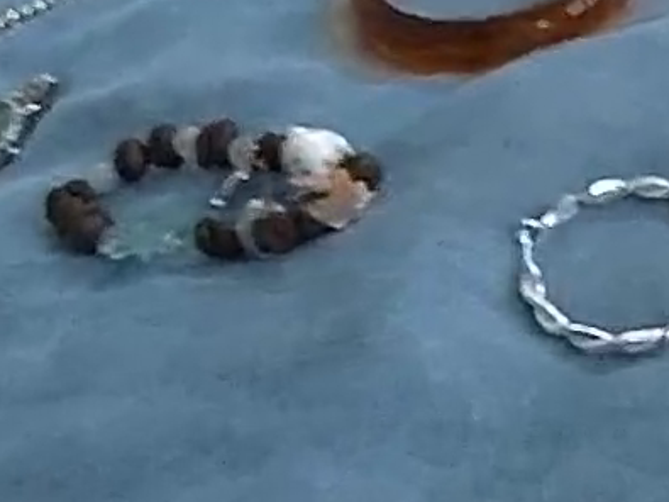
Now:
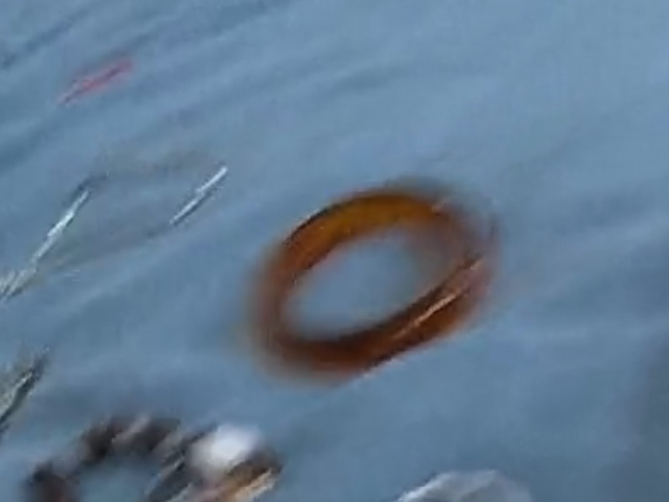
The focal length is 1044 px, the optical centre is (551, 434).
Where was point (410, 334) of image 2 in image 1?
[552, 30]
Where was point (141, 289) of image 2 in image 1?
out of view
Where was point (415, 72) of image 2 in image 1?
out of view
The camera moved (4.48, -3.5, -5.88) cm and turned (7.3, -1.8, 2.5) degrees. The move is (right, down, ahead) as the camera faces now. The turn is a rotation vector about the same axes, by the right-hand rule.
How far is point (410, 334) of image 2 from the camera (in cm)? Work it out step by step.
Same point in image 1: (552, 30)
Lens distortion: too large to triangulate
Depth ≈ 29.7 cm
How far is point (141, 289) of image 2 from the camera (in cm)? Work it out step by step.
Same point in image 1: out of view, so can't triangulate
Depth ≈ 35.1 cm
